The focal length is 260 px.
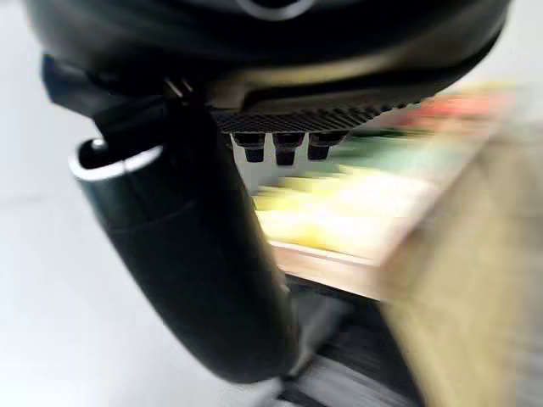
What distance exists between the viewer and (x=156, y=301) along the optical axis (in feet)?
0.200

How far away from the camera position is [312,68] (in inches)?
2.05

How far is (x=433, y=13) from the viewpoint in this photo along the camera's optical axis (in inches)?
1.76

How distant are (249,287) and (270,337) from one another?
0.76 inches

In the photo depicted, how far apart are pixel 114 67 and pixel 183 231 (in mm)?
35

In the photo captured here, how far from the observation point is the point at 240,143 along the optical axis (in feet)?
0.393

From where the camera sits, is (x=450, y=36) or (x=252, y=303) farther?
(x=252, y=303)

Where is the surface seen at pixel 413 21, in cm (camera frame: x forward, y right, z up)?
(4.5, 2.5, 3.4)

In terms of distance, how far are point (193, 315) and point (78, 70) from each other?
59 mm

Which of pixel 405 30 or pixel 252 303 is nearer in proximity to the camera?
pixel 405 30

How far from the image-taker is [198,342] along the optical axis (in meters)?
0.067

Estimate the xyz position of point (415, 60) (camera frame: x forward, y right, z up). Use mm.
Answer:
(53, 30, 31)

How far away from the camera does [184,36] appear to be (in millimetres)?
44

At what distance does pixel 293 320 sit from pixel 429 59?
82 millimetres

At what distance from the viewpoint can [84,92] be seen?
55mm

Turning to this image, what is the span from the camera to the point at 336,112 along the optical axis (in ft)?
0.235

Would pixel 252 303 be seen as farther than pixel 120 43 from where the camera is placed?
Yes

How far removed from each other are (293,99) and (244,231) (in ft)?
0.112

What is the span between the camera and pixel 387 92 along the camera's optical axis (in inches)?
2.37

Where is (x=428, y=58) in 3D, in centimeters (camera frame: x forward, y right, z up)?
(5.3, 3.2, 3.2)

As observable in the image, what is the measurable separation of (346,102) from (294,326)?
0.072 metres
